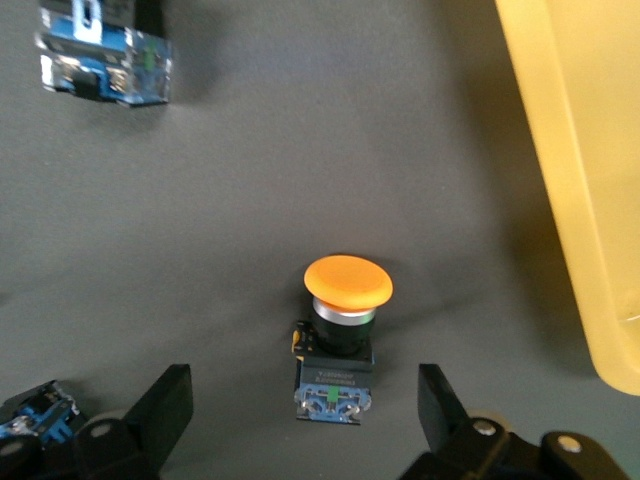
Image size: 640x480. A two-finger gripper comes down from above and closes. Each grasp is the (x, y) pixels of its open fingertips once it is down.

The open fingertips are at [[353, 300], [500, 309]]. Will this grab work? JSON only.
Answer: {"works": false, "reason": "finger_hits_object"}

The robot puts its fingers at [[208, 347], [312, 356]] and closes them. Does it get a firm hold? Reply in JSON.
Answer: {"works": false, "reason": "finger_hits_object"}

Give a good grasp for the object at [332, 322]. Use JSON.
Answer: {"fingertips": [[272, 323], [390, 336]]}

